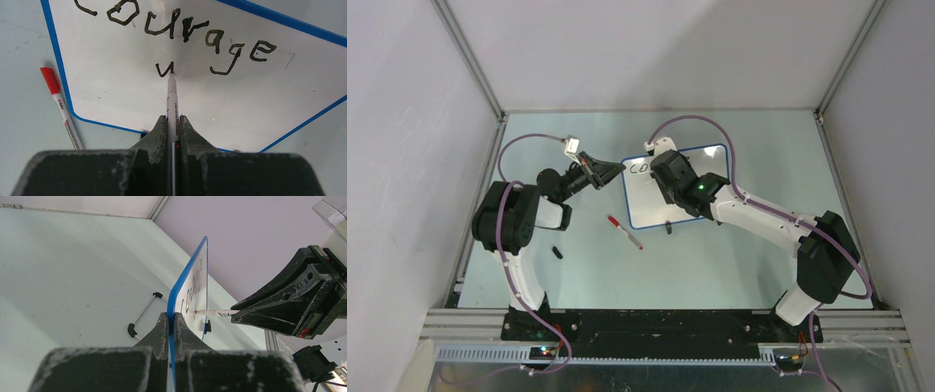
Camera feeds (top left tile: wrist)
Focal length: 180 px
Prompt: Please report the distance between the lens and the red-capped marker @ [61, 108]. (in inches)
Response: 10.2 inches.

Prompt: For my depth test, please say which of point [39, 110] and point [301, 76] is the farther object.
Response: Point [39, 110].

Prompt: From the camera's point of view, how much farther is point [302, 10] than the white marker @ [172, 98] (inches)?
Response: 7.3 inches.

